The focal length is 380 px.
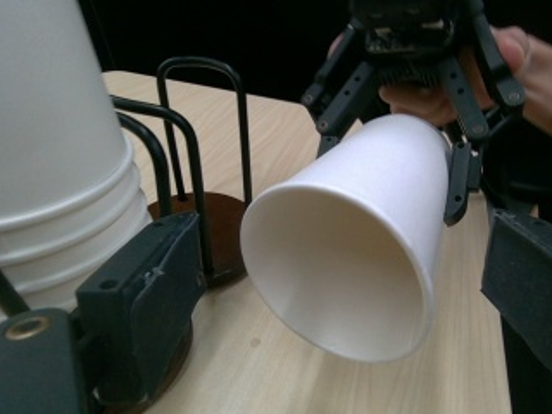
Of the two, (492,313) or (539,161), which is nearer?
(492,313)

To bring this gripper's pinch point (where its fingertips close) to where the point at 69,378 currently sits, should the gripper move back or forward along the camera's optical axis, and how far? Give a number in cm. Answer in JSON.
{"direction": "back", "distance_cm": 5.8}

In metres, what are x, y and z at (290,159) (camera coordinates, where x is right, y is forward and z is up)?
(0.017, 0.415, 0.053)

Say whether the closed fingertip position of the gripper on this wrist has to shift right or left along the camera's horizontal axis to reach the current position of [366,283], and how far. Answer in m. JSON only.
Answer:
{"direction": "right", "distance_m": 0.023}

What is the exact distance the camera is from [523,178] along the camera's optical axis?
405 mm

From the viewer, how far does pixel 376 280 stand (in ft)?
0.56

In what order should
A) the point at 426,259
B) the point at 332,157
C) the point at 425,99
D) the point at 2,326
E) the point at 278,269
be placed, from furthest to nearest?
the point at 425,99 → the point at 278,269 → the point at 332,157 → the point at 426,259 → the point at 2,326

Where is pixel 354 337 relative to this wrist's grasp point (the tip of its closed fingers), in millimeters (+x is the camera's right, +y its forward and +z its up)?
(15, 47, -49)

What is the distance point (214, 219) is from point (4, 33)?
210 millimetres

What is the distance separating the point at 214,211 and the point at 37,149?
0.646ft

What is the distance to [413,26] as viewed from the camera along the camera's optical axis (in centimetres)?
19.5

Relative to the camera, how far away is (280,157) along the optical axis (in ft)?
1.37

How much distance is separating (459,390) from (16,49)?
0.25m

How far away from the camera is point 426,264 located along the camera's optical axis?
4.53 inches

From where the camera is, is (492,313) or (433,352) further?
(492,313)

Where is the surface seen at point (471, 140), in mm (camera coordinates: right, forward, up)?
(95, 175, 32)

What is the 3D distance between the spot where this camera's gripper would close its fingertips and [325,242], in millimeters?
65

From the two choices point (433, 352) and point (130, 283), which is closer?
point (130, 283)

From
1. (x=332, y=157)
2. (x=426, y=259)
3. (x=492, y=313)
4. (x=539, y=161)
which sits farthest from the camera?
(x=539, y=161)

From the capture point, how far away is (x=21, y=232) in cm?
12.7

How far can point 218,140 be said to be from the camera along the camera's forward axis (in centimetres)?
44.6

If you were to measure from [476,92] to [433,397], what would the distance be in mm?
172

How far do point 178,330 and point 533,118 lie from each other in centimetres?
31.3

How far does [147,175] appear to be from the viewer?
384mm

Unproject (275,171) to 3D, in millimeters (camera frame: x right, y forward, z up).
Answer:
(0, 395, 37)

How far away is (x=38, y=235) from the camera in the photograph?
0.13 meters

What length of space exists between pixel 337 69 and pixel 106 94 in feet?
0.43
